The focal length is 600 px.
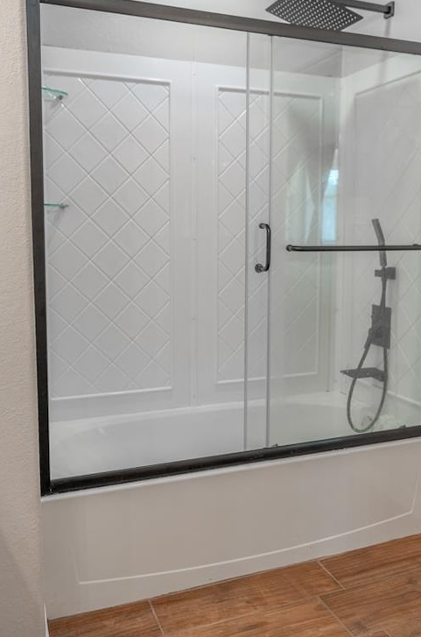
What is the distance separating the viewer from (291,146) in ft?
6.81

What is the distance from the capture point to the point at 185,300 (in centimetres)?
275

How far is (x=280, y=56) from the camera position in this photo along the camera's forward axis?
1979 millimetres

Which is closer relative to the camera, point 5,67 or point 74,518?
point 5,67

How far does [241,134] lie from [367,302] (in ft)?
3.27

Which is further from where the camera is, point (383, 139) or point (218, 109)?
point (218, 109)

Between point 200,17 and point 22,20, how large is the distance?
2.21ft

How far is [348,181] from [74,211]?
114 centimetres

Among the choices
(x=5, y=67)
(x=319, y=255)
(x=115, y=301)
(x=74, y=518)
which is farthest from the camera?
(x=115, y=301)

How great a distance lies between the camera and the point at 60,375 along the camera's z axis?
2598 mm

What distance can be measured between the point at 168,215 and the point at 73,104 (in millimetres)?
616

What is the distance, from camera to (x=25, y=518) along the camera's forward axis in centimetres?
153

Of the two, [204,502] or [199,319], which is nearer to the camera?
[204,502]

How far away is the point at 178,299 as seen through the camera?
2735 mm

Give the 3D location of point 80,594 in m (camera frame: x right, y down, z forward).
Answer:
(-0.40, 0.84, 1.90)

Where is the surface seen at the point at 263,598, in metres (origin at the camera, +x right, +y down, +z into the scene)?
(0.17, 0.90, 1.98)

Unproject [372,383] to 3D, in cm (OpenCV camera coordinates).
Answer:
(64, 25, 238)

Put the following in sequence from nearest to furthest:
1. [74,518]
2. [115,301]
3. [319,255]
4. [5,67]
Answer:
[5,67]
[74,518]
[319,255]
[115,301]

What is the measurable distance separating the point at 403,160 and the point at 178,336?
123 centimetres

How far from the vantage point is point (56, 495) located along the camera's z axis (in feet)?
5.95

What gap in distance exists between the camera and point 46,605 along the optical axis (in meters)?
1.86

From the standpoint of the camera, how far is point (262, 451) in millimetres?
2086

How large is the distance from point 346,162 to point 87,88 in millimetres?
1123
